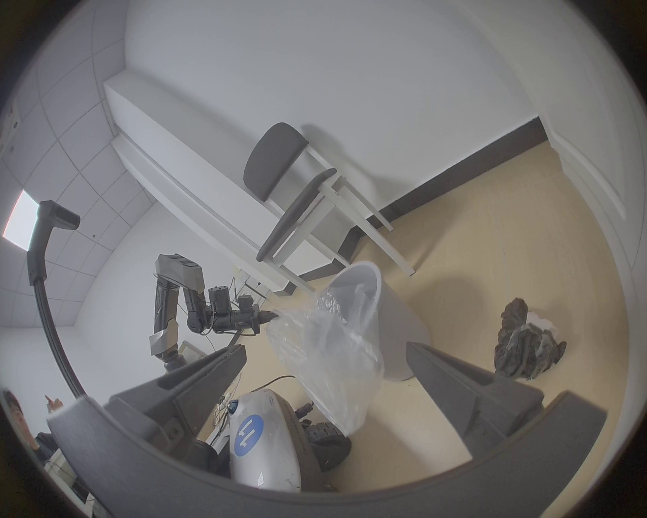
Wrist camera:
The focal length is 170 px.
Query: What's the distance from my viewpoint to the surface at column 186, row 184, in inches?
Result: 45.7 in.
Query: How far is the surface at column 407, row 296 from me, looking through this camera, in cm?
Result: Maybe 51.6 cm.
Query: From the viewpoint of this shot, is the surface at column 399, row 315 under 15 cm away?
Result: no
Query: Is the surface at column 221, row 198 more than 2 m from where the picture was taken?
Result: no
